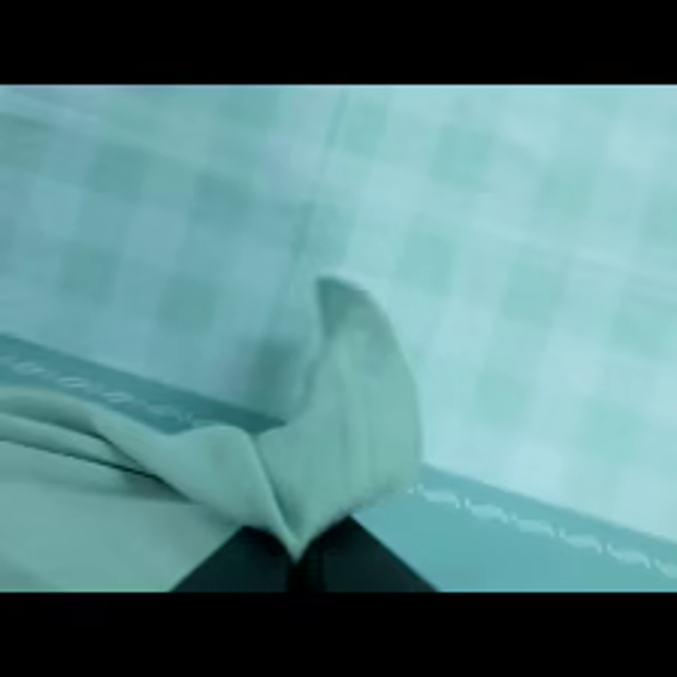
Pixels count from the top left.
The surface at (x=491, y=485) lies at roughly 51.4 centimeters from the camera.
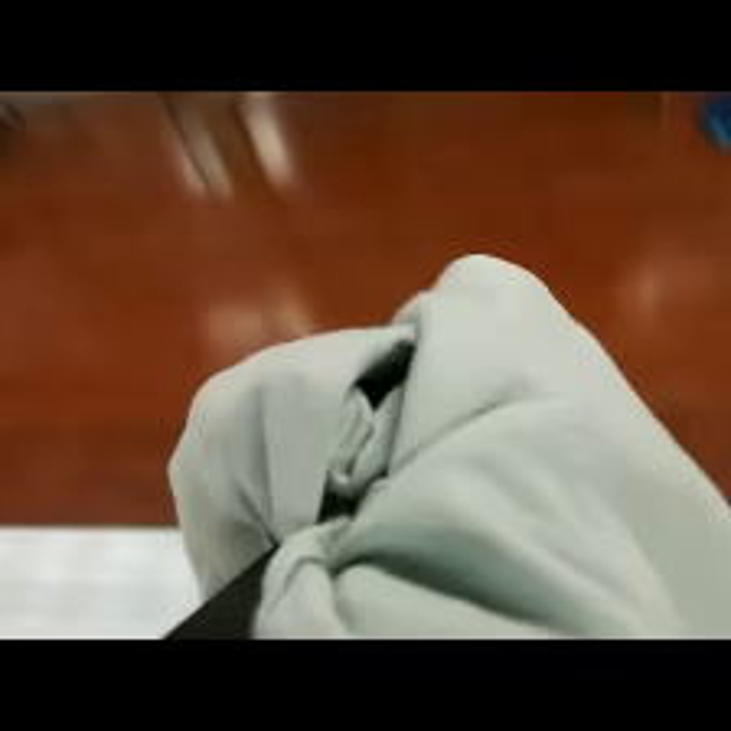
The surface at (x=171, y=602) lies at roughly 70.9 centimeters from the camera.
